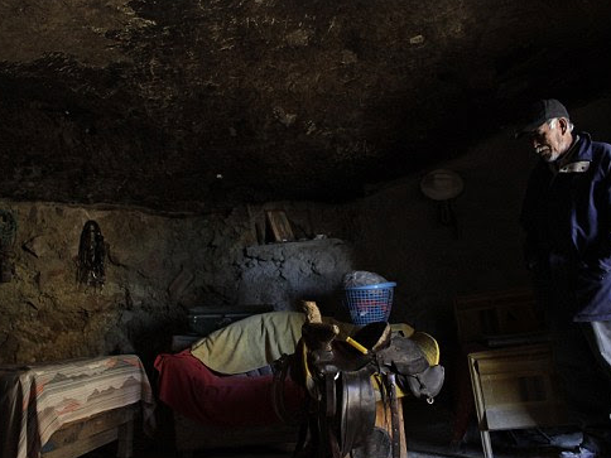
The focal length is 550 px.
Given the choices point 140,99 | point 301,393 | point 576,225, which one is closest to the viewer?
point 576,225

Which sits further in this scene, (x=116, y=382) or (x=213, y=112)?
(x=213, y=112)

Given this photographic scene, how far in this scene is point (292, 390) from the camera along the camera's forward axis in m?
3.24

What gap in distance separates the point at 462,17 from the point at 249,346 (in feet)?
8.35

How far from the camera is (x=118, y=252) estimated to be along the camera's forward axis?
4684 mm

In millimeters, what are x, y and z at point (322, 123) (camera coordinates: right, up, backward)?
(131, 816, -4233)

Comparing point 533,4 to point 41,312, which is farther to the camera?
point 41,312

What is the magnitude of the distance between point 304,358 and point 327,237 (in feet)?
7.68

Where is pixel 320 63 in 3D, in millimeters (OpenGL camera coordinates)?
(96, 1094, -3648)

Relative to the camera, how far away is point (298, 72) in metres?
3.70

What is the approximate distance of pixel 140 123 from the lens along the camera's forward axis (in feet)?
13.2

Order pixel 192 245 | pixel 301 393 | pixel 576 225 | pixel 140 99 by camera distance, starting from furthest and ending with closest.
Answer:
pixel 192 245, pixel 140 99, pixel 301 393, pixel 576 225

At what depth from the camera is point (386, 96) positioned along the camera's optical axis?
4023 millimetres

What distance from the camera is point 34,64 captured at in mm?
3330

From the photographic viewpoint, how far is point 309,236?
4.96m

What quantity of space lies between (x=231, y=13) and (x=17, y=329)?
301 cm

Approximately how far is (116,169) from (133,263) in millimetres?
836

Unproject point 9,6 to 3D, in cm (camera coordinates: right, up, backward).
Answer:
(-153, 115, -284)

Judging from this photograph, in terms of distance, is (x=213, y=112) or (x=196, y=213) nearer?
(x=213, y=112)

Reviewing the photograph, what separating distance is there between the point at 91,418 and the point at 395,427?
1.73 metres

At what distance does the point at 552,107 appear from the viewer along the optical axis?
2.72m

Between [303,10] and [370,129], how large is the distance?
1340 millimetres

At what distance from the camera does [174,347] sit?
13.1ft
